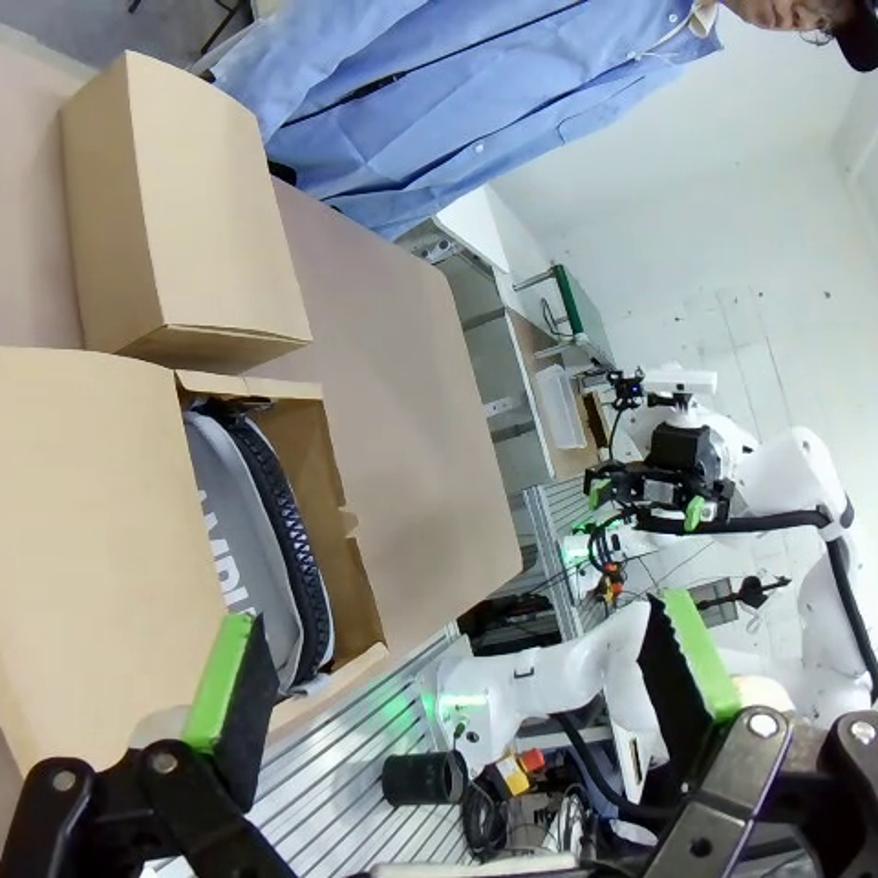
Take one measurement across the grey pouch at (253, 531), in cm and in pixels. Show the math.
Physical size: about 19.2 cm
Opposite edges: (216, 419), (305, 684)
Size in pixels = sqrt((305 - 216)^2 + (684 - 419)^2) = 280 px
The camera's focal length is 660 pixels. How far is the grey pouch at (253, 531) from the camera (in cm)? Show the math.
Depth = focal length * physical size / size in pixels = 660 * 19.2 / 280 = 45.3 cm
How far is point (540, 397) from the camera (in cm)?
206.4
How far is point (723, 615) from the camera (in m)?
2.464
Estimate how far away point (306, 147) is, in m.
0.829
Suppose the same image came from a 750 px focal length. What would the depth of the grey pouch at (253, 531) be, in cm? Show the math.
Depth = focal length * physical size / size in pixels = 750 * 19.2 / 280 = 51.4 cm
